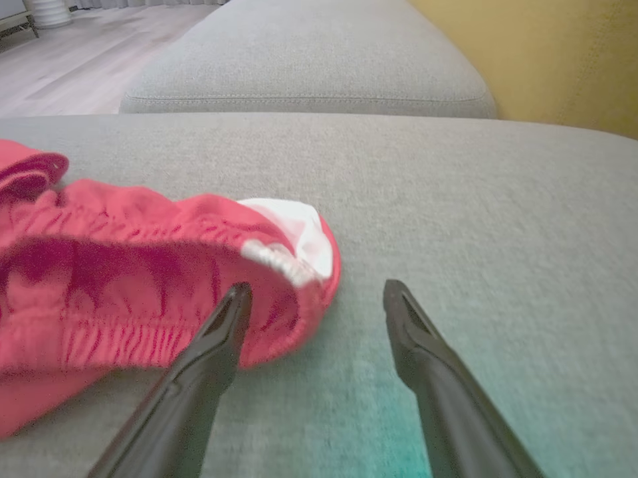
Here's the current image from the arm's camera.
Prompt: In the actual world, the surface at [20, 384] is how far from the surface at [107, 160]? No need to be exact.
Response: 16 centimeters

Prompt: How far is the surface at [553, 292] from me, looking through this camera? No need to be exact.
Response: 14 centimeters

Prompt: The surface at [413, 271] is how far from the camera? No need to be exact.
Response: 15 centimeters

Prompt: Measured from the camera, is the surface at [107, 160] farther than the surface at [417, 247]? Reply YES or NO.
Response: YES

